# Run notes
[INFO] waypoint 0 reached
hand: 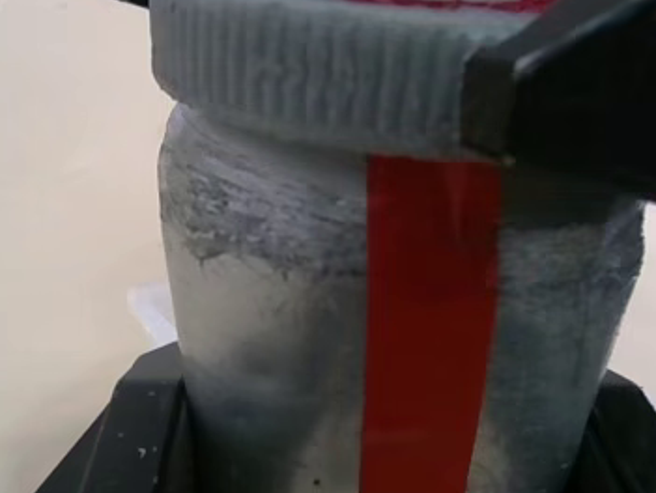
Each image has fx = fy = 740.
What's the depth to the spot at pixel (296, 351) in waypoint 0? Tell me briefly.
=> Somewhere near 2 inches.
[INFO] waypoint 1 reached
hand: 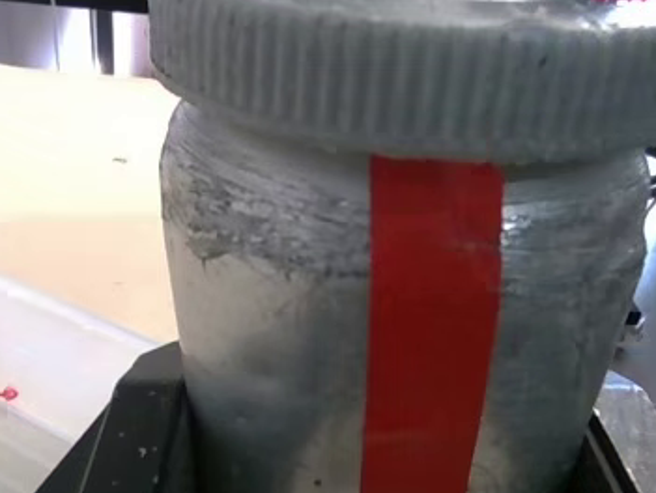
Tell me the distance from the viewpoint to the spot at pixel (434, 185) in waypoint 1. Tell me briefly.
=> Approximately 2 inches.
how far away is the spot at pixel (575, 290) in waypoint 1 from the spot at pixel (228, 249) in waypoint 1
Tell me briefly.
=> About 1 inch, straight-line.
